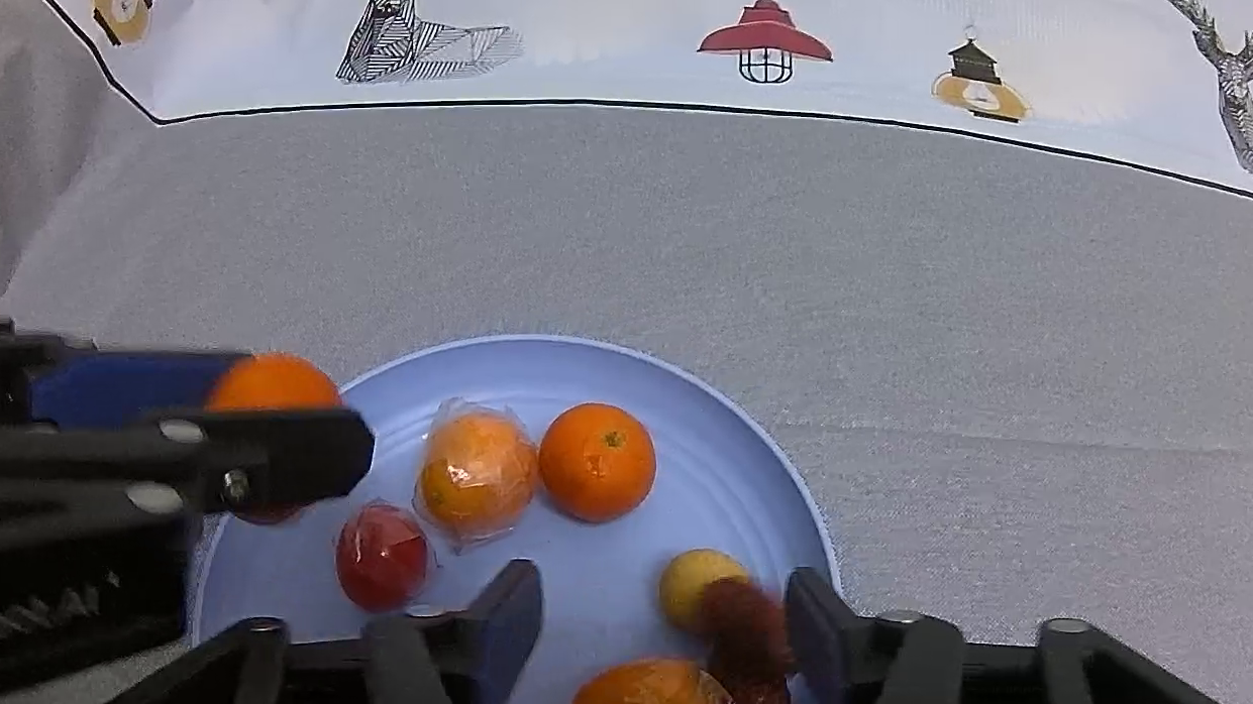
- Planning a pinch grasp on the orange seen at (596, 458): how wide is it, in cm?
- ~3.7 centimetres
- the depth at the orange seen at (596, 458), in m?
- ~0.232 metres
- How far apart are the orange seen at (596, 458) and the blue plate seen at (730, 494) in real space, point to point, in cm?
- ~4.8 centimetres
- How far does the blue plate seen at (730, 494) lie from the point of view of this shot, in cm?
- ~25.0 centimetres
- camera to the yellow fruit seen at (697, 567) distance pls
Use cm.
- ~22.1 centimetres
